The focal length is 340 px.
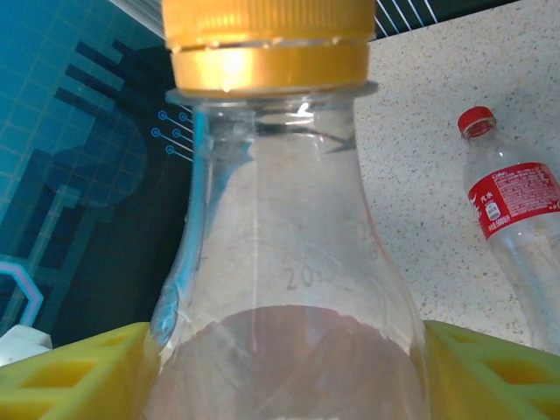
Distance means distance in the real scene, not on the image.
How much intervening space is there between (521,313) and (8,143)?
0.696 meters

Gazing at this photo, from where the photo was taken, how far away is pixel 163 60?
660mm

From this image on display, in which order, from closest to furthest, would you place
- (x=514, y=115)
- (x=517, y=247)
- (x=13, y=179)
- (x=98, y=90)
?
(x=517, y=247) → (x=514, y=115) → (x=13, y=179) → (x=98, y=90)

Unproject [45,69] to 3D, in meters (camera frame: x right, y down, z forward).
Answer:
(-0.379, -0.231, 0.543)

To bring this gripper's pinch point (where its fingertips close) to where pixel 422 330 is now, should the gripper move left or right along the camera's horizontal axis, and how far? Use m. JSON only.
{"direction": "right", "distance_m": 0.035}

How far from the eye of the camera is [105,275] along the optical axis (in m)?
0.643

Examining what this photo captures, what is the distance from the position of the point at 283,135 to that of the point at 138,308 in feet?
2.348

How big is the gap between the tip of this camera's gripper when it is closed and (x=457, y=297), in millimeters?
282

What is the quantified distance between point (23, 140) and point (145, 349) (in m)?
0.610

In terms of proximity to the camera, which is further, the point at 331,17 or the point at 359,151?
the point at 359,151

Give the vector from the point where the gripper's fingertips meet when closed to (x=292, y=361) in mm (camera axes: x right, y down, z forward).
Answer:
(1, -4, -23)

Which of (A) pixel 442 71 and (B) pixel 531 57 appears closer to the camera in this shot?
(B) pixel 531 57

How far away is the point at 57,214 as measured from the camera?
58.0cm

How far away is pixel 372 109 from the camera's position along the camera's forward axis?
0.469 metres

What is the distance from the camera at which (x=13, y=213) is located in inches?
21.32

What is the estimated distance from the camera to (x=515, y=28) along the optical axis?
36.4 centimetres

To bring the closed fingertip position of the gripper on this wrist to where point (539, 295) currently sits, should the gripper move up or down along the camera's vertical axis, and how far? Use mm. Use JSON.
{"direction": "down", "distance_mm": 32}

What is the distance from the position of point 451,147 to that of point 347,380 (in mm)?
362

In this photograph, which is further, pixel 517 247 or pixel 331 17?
pixel 517 247

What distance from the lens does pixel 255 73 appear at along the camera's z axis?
0.065m

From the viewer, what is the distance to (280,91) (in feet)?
0.222

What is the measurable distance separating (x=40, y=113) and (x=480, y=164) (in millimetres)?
627

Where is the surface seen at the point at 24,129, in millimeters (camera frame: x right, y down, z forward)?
(-406, -132, 537)

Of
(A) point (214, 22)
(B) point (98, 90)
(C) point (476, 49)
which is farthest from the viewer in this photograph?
(B) point (98, 90)

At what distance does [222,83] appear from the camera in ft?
0.221

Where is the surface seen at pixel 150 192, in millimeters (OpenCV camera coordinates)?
(-260, -41, 677)
